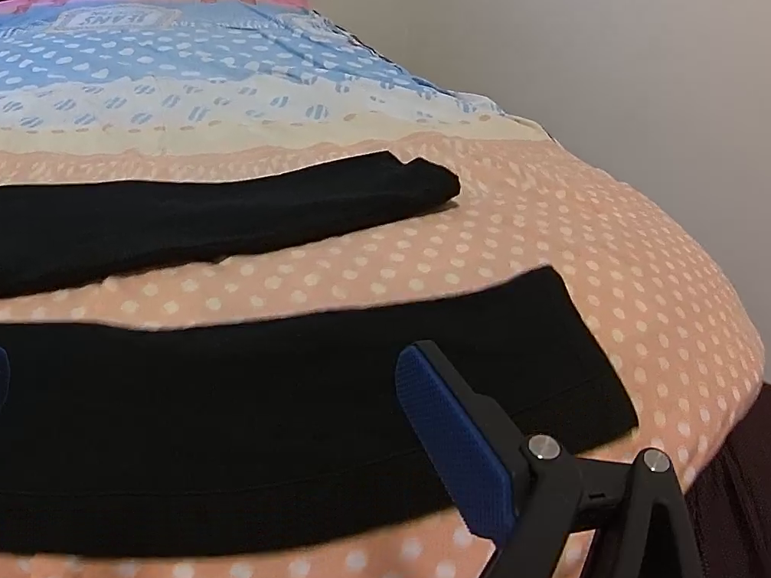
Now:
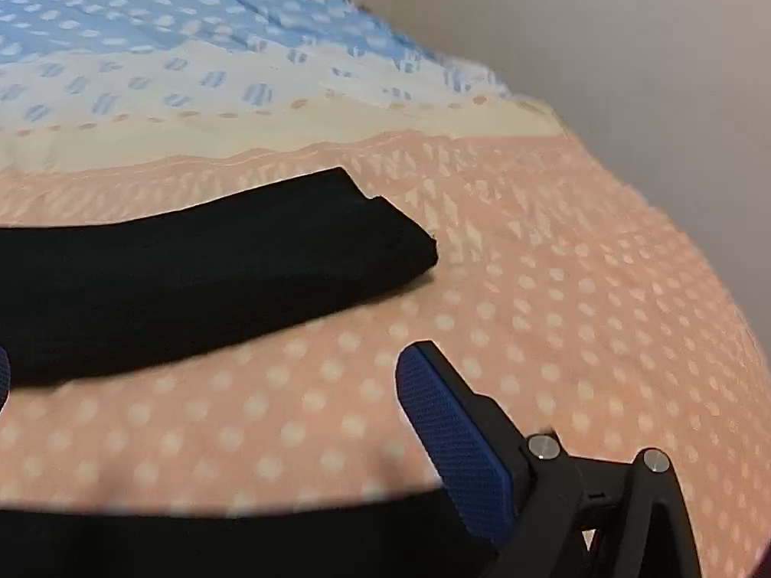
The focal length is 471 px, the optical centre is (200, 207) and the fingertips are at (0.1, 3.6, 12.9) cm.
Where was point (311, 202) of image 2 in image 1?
[369, 170]
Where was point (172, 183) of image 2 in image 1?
[266, 162]
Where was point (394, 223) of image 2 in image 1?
[431, 173]
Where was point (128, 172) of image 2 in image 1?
[228, 156]
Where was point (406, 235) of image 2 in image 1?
[437, 177]
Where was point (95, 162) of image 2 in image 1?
[200, 150]
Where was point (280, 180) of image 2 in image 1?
[345, 157]
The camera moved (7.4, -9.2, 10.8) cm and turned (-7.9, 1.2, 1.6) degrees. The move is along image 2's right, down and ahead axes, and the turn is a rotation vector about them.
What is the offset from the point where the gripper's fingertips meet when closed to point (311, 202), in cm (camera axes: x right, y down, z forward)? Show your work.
Same point in image 1: (369, 170)
Lens distortion: small
With the camera's turn undone = (369, 170) rotated by (7.9, -1.2, -1.6) degrees = (359, 99)
Shift in y = 99 − 202 = -103 px
Pixels from centre = 99 − 207 = -108 px
Depth = (focal length × move down − pixels from centre × move ahead) / shift = (471 × (-9.2) − (-108) × 10.8) / (-103) = (-4333.2 − (-1166.4)) / (-103) = -3166.8 / (-103) = 30.7 cm
Right of the camera ≈ 7.4 cm
Down from the camera ≈ -0.3 cm
From the fingertips = (right, down, depth) − fingertips = (7.4, -0.3, 30.7) − (0.1, 3.6, 12.9) = (7.3, -3.9, 17.8) cm
Is that point where the fingertips would close? no
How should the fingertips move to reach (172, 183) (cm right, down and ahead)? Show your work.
Same point in image 1: (266, 162)
Lens distortion: small
With the camera's turn undone = (266, 162) rotated by (7.9, -1.2, -1.6) degrees = (255, 94)
Shift in y = 94 − 183 = -89 px
Pixels from centre = 94 − 207 = -113 px
Depth = (focal length × move down − pixels from centre × move ahead) / shift = (471 × (-9.2) − (-113) × 10.8) / (-89) = (-4333.2 − (-1220.4)) / (-89) = -3112.8 / (-89) = 35.0 cm
Right of the camera = (x − centre x) × depth / focal length = (172 − 200) × 35.0 / 471 = -2.1 cm
Down from the camera = (y − centre y) × depth / focal length = (183 − 207) × 35.0 / 471 = -1.8 cm
From the fingertips = (right, down, depth) − fingertips = (-2.1, -1.8, 35.0) − (0.1, 3.6, 12.9) = (-2.2, -5.4, 22.1) cm
Is that point where the fingertips would close? no
